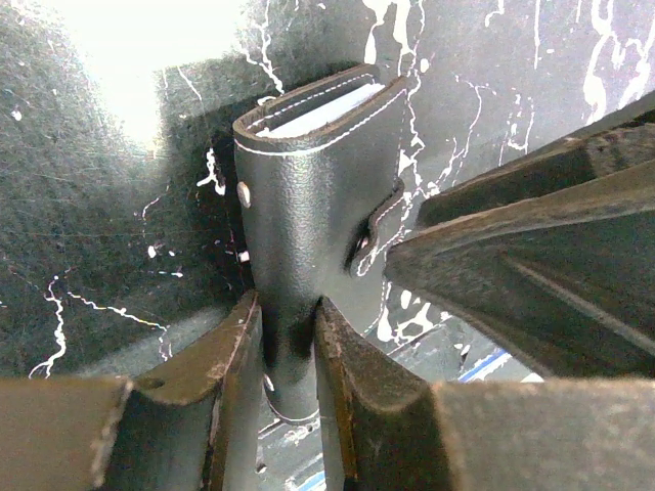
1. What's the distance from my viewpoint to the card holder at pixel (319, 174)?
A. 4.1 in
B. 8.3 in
A
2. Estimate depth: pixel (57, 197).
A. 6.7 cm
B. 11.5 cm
B
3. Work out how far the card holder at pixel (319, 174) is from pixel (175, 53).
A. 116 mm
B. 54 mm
B
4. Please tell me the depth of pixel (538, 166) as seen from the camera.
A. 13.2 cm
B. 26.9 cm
A
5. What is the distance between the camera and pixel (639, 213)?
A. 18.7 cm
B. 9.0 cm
B
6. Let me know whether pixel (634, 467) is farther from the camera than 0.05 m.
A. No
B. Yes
A
